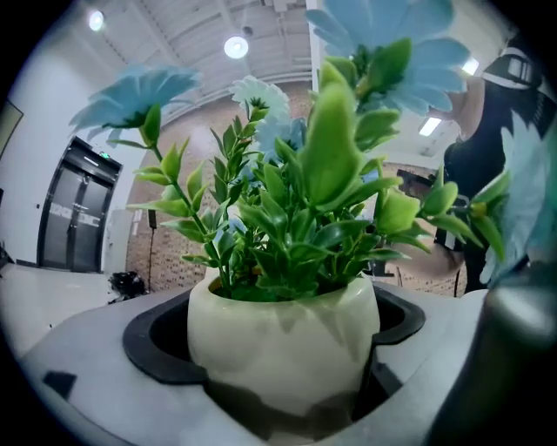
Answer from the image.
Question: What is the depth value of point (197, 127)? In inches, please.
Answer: approximately 105.1 inches

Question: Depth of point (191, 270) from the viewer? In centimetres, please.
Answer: approximately 174.8 centimetres

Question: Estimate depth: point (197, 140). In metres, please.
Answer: approximately 2.500 metres

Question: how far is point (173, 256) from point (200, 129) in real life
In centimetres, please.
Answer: approximately 304.5 centimetres

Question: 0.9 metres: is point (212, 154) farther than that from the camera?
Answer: yes

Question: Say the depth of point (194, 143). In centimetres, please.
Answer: approximately 249.1 centimetres

